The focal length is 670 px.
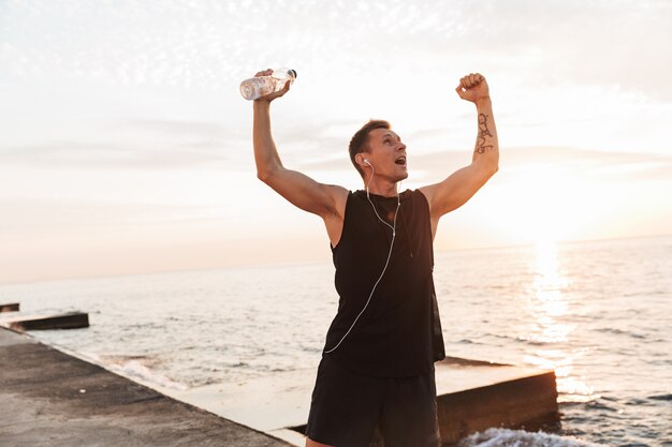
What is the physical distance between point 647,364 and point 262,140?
48.9ft

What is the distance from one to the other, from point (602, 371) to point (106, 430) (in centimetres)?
1176

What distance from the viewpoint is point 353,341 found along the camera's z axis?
3062 mm

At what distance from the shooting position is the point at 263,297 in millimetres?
60812

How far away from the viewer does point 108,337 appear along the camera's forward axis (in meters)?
27.3

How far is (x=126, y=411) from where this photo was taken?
24.0 ft

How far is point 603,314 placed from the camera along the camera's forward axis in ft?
95.3

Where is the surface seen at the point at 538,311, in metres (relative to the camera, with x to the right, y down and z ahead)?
(9.95, 4.33, 33.16)

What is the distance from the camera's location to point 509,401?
8086 mm

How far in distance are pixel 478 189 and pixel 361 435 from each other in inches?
53.3

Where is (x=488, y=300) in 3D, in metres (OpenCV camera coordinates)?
(9.44, 4.77, 41.62)

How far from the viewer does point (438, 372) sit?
898cm

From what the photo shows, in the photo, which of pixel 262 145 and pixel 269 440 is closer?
pixel 262 145

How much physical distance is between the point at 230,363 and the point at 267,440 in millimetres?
12839

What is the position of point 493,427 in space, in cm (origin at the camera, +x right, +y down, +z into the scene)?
(180, 234, 772)

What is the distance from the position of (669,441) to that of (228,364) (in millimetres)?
11845

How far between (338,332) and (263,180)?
2.60ft

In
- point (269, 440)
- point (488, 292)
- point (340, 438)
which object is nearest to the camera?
point (340, 438)

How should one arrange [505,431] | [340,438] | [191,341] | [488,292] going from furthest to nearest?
[488,292]
[191,341]
[505,431]
[340,438]

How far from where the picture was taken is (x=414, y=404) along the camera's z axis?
3080 mm

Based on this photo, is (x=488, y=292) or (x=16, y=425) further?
(x=488, y=292)

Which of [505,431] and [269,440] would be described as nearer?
[269,440]

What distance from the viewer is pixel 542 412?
854 cm
